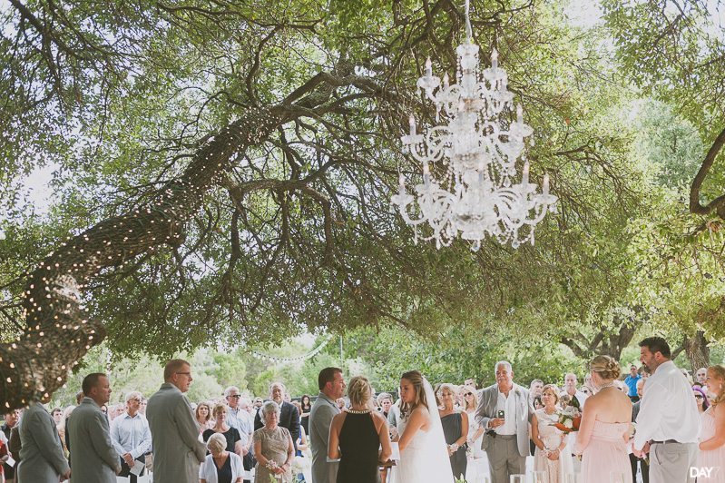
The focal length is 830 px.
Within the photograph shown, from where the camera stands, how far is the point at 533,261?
32.3ft

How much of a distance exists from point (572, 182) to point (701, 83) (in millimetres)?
2292

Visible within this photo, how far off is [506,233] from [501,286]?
2.25 ft

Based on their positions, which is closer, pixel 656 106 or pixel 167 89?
pixel 167 89

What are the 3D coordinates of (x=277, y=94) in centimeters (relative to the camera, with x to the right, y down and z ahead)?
(-125, -215, 1220)

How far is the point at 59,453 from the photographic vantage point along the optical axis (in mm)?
7508

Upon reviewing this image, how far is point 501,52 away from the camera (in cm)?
898

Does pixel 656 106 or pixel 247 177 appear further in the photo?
pixel 656 106

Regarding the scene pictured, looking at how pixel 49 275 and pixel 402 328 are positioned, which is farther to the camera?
pixel 402 328

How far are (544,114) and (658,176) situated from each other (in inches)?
466

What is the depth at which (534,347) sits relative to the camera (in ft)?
75.5

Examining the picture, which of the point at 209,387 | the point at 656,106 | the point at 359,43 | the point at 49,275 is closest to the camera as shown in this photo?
the point at 49,275

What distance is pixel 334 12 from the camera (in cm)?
752

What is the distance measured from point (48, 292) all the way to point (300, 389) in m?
38.3

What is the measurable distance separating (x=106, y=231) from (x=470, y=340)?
13646 mm

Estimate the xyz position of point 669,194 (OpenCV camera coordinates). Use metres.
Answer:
(4.86, -0.74, 13.18)

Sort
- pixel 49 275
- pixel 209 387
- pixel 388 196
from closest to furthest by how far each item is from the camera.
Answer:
pixel 49 275 < pixel 388 196 < pixel 209 387

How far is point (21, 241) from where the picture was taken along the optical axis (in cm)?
1030

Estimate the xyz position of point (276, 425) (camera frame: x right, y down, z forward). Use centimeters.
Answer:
(-94, 200, 905)

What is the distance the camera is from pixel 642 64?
9523 mm

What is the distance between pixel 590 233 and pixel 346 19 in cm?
455

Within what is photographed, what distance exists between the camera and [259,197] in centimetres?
1323

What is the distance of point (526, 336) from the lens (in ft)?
37.8
